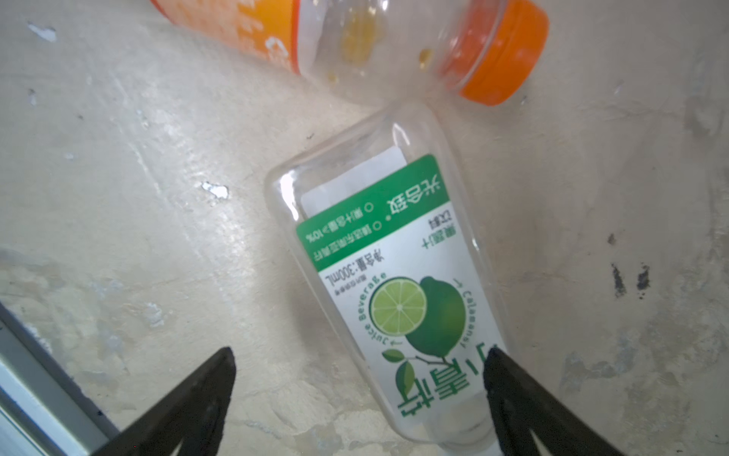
Input: If I'm looking through this camera, how far away is point column 561, row 328? Roughly is fine. Answer in a sentence.
Output: It's about 159 millimeters away.
Input: Depth check: is point column 501, row 374 in front of point column 655, row 409 from the camera's point of view? Yes or no?
Output: yes
Input: Identify the one closer to the camera: point column 245, row 205 or point column 337, row 260. Answer in a sentence.
Output: Point column 337, row 260 is nearer.
Input: distance point column 561, row 328 and point column 163, row 264
Roughly is fine. Answer in a sentence.
Output: It comes to 226 millimeters.
Input: ok so point column 580, row 346 and point column 163, row 264, which one is further away from the camera in this shot
Answer in a sentence.
Output: Point column 580, row 346 is further.
Input: Distance, point column 501, row 374 to point column 580, row 346? Roughly is fine. Answer in a sentence.
Output: It's about 124 millimeters.
